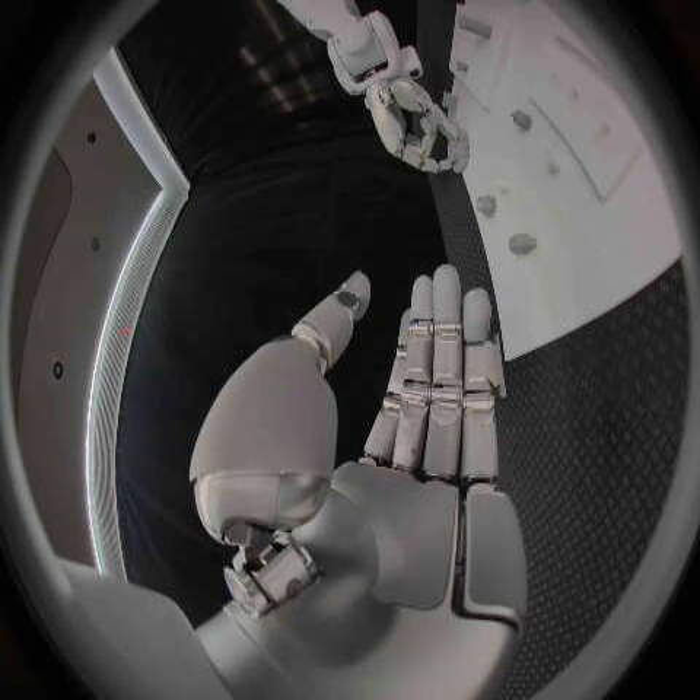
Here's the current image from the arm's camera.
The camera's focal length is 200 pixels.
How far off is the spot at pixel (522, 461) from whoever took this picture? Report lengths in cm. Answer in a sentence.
The z-distance from the camera to the spot at pixel (522, 461) is 15.3 cm.
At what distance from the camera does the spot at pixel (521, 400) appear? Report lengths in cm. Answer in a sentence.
The distance from the camera to the spot at pixel (521, 400) is 16.9 cm.
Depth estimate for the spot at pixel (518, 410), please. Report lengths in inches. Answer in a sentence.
Along the camera's viewing axis, the spot at pixel (518, 410) is 6.8 in out.
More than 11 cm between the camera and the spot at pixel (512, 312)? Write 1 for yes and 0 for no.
1
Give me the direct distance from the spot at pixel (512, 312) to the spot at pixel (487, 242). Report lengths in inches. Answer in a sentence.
The 3D distance between the spot at pixel (512, 312) and the spot at pixel (487, 242) comes to 3.7 in.
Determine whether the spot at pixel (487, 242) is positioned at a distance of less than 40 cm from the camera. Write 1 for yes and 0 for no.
1
